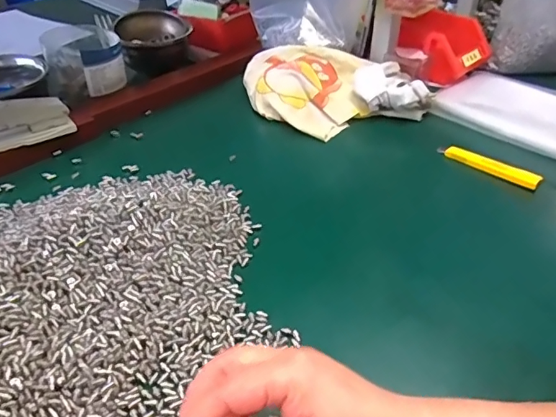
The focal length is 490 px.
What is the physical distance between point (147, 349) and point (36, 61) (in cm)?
48.9

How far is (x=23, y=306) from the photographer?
397mm

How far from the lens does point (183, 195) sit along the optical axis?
1.714 ft

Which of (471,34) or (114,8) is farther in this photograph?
(114,8)

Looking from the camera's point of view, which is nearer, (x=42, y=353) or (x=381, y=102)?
(x=42, y=353)

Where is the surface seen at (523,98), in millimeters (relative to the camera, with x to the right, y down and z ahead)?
(341, -153, 665)

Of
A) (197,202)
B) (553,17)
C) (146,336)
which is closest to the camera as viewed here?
(146,336)

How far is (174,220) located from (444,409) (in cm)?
30.0

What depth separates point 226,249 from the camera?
18.50 inches

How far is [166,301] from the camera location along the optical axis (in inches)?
16.40

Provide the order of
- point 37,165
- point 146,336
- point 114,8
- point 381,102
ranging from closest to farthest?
1. point 146,336
2. point 37,165
3. point 381,102
4. point 114,8

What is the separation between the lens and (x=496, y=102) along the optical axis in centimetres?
67.1

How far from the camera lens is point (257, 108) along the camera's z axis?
691 mm

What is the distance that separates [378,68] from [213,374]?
1.734ft

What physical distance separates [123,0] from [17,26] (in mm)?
219

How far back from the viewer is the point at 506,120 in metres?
0.64

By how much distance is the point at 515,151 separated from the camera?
2.040ft

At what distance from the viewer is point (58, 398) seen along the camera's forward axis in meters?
0.35

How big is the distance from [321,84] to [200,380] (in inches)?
20.71

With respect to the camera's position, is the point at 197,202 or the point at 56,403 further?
the point at 197,202

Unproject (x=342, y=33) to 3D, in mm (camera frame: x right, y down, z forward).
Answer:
(100, -268, 747)

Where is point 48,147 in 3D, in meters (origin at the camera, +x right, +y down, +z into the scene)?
(-0.278, -0.073, 0.610)

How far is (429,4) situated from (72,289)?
1.968ft
